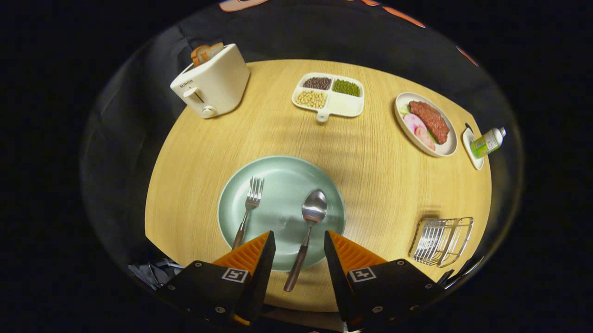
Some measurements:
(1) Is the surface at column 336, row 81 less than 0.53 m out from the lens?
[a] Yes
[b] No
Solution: [a] Yes
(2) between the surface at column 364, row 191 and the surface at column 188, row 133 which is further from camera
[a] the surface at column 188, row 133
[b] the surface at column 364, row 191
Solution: [a] the surface at column 188, row 133
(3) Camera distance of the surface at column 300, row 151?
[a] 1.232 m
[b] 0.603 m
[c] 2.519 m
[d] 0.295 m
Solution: [d] 0.295 m
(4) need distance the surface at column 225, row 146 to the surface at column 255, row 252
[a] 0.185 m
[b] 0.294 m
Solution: [b] 0.294 m
